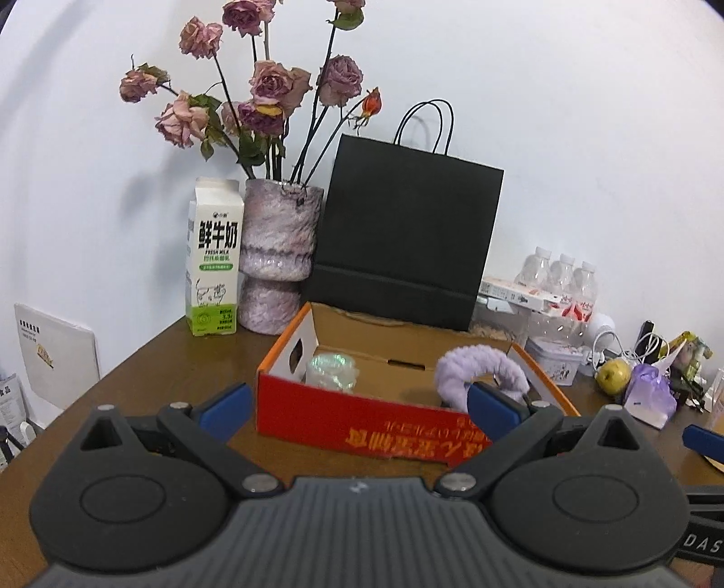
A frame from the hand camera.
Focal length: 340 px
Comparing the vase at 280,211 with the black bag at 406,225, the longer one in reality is the black bag.
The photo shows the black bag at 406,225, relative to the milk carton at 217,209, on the right.
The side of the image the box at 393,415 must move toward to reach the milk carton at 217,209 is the left.
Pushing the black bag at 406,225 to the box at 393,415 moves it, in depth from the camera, closer
